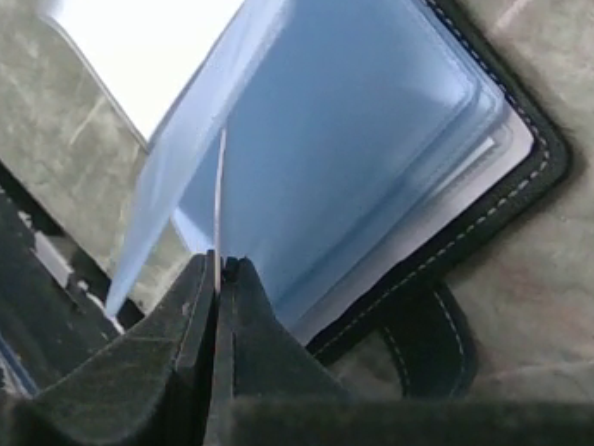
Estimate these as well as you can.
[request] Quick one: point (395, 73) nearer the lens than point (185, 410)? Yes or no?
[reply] No
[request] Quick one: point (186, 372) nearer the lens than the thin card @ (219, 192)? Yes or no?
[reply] Yes
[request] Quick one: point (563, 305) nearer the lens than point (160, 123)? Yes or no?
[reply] Yes
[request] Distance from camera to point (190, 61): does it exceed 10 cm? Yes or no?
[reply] Yes
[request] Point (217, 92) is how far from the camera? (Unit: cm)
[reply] 19.6 cm
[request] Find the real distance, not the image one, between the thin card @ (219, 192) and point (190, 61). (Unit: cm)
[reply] 4.1 cm
